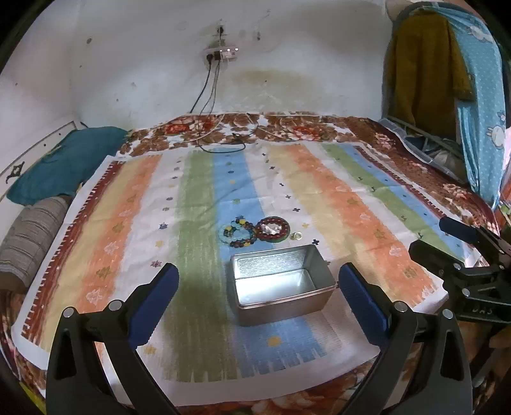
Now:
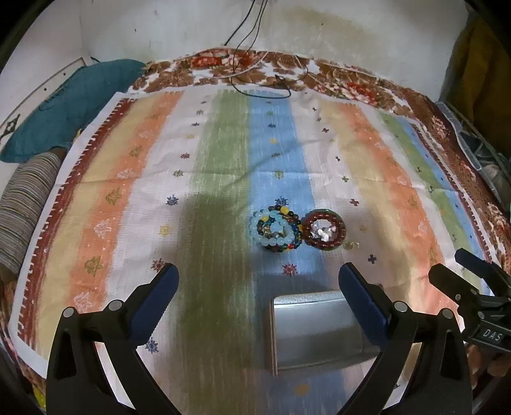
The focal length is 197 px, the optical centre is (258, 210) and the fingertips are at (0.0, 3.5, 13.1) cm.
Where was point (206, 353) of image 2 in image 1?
[191, 316]
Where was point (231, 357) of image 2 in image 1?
[210, 317]
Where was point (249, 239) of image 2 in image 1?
[218, 241]
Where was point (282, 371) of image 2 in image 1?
[254, 326]
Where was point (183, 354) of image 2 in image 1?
[174, 318]
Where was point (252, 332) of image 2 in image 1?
[226, 298]
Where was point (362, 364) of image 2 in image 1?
[324, 315]
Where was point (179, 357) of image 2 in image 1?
[171, 321]
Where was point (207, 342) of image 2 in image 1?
[191, 307]
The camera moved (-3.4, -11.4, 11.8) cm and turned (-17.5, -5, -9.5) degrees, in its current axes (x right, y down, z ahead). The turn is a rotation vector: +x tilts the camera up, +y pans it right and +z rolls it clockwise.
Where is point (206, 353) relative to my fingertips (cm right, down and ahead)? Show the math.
Same point in image 1: (191, 316)
Lens distortion: too large to triangulate
Estimated depth: about 18.8 cm
Right of the camera: about -6.5 cm
Down from the camera: about 17.5 cm
Offset = (right, down, depth) - fingertips = (-6.5, 17.5, 18.8) - (0.0, 3.5, 13.1) = (-6.5, 14.0, 5.7) cm
Between the fingers? no
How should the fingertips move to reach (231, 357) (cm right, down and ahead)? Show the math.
Same point in image 1: (210, 317)
Lens distortion: too large to triangulate
Estimated depth: about 19.0 cm
Right of the camera: about -3.4 cm
Down from the camera: about 17.9 cm
Offset = (right, down, depth) - fingertips = (-3.4, 17.9, 19.0) - (0.0, 3.5, 13.1) = (-3.4, 14.4, 5.9) cm
Between the fingers? no
